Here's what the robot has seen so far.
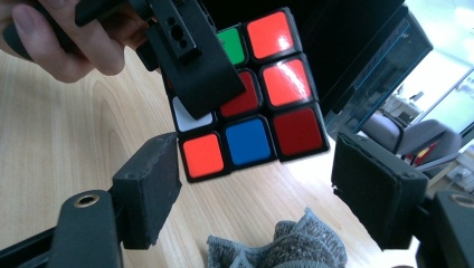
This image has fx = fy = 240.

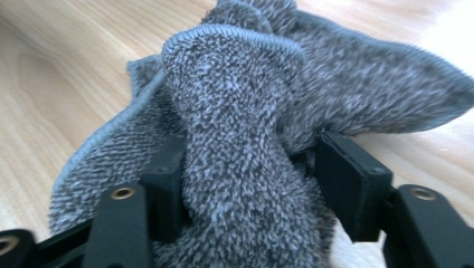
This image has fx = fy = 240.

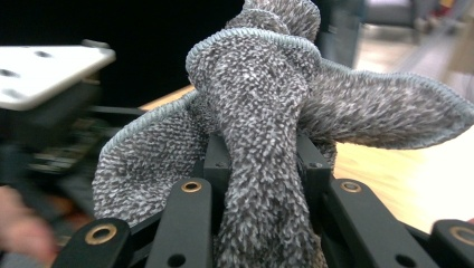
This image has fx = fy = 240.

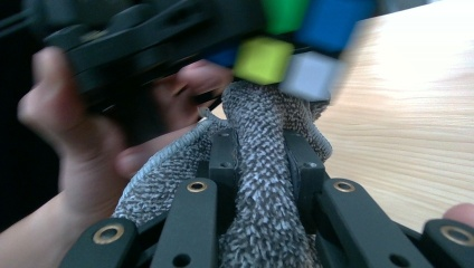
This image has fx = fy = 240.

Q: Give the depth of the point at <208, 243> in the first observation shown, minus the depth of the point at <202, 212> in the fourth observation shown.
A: 0.4 ft
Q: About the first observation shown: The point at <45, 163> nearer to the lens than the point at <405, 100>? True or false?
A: true
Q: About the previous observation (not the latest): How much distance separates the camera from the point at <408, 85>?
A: 0.3 ft
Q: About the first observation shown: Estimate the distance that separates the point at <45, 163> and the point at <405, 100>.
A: 14.9 ft
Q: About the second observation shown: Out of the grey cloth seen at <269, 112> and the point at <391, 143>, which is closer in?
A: the grey cloth seen at <269, 112>
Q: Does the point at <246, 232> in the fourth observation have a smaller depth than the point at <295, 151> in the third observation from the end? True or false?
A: true
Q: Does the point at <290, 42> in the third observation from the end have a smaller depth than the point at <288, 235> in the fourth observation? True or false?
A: false
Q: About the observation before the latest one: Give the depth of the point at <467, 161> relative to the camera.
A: 1.0 ft
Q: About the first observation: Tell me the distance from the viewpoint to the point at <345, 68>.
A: 4.3 ft
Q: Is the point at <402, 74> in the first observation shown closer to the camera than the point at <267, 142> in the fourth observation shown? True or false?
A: false
